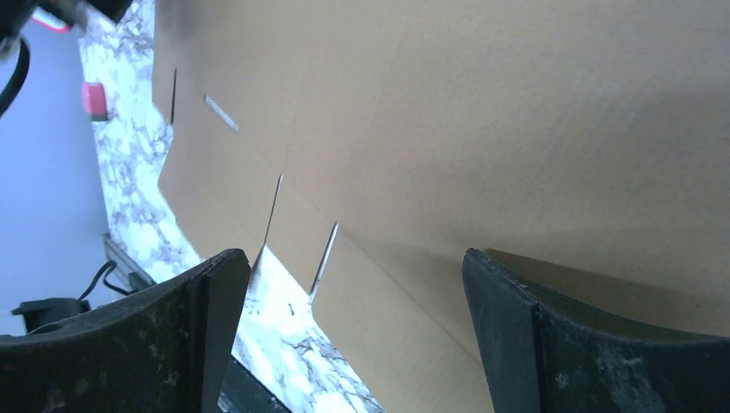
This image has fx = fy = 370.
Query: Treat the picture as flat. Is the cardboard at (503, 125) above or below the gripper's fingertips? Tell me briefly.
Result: The cardboard at (503, 125) appears above the gripper's fingertips in the picture.
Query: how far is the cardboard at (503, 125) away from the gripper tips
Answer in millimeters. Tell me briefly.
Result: Roughly 75 millimetres.
